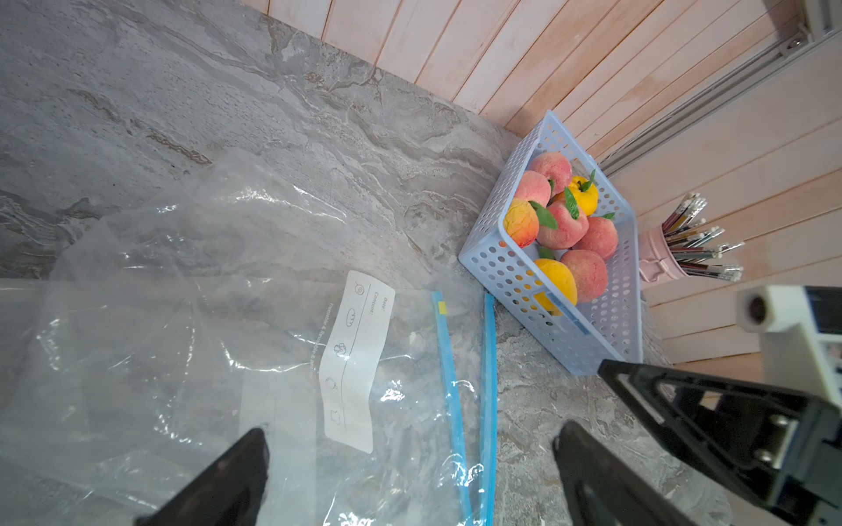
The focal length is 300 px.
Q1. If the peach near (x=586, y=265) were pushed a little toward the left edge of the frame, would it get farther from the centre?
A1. no

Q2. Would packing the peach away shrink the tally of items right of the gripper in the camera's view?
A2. yes

